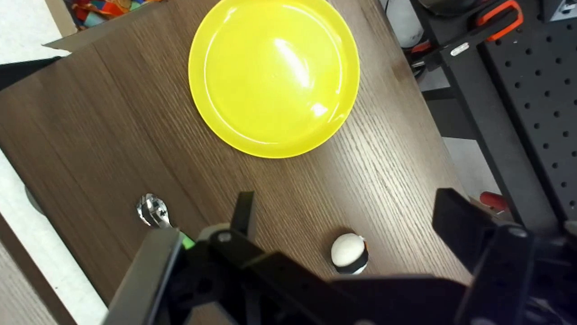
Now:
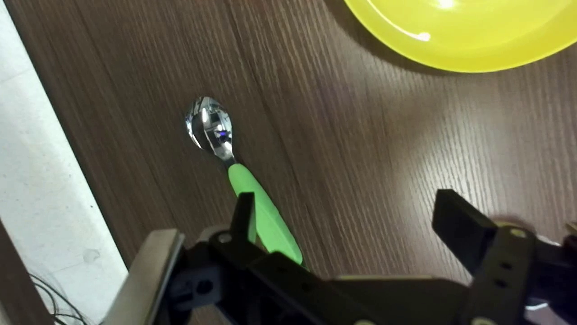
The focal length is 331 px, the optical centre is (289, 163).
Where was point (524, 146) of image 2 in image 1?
[338, 188]
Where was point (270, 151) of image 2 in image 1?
[196, 221]
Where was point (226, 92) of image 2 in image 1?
[162, 192]
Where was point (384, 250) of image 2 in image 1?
hidden
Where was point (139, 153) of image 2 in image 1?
[112, 240]
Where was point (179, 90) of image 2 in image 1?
[133, 197]
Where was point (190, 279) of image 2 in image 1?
on the gripper
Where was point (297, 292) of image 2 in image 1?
on the gripper
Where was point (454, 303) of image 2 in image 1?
on the gripper
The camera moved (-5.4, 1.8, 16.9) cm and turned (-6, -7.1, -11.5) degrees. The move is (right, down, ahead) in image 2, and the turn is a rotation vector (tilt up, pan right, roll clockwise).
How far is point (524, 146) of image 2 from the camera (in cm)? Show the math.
In image 1: (338, 188)
Lens distortion: small
With the camera's turn undone = (338, 188) rotated by (6, 7.1, 11.5) degrees = (378, 167)
Parallax in x = 378 - 524 = -146 px
Pixels from centre = 378 - 289 = 89 px
Depth = (focal length × move right - pixels from centre × move ahead) / parallax = (331 × (-5.4) - 89 × 16.9) / (-146) = (-1787.4 - 1504.1) / (-146) = -3291.5 / (-146) = 22.5 cm
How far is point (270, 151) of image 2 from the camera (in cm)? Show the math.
In image 1: (196, 221)
Lens distortion: small
With the camera's turn undone = (196, 221) rotated by (6, 7.1, 11.5) degrees = (234, 170)
Parallax in x = 234 - 270 = -36 px
Pixels from centre = 234 - 289 = -55 px
Depth = (focal length × move right - pixels from centre × move ahead) / parallax = (331 × (-5.4) - (-55) × 16.9) / (-36) = (-1787.4 - (-929.5)) / (-36) = -857.9 / (-36) = 23.8 cm
